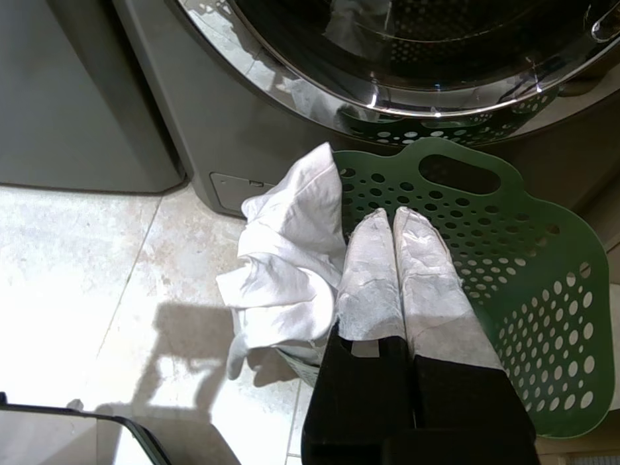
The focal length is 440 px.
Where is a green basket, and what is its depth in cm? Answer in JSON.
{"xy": [529, 259], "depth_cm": 63.0}
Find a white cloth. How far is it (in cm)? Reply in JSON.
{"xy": [276, 290], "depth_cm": 43.8}
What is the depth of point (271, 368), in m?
0.717
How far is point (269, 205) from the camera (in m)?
0.505
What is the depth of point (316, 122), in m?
0.557
